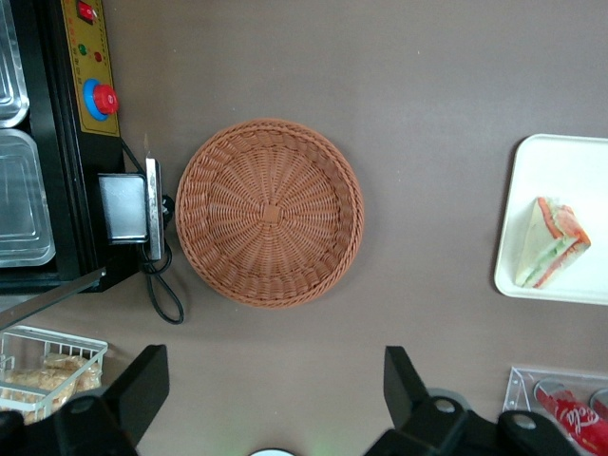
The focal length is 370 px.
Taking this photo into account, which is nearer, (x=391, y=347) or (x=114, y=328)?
(x=391, y=347)

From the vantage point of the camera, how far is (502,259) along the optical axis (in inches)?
23.98

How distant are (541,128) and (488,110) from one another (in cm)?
8.8

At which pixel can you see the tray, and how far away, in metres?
(561, 170), 0.581 metres

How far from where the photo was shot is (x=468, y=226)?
1.992 feet

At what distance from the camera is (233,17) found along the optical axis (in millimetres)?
569

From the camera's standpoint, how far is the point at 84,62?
508 mm

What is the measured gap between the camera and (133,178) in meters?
0.565

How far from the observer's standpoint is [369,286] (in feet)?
2.083

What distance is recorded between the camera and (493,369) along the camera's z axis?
0.649 meters

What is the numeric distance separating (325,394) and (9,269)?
55.0 cm

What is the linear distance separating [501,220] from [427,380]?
30.8 cm

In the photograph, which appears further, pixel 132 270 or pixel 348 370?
pixel 348 370

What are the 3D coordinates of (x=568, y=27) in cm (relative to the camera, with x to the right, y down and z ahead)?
(38.9, -30.6, 54.6)

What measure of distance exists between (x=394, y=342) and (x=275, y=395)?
24.3 cm

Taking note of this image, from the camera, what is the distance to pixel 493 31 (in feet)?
1.811

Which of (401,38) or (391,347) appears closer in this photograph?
(391,347)

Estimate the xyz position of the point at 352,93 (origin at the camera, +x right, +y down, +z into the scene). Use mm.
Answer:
(73, -220, 579)
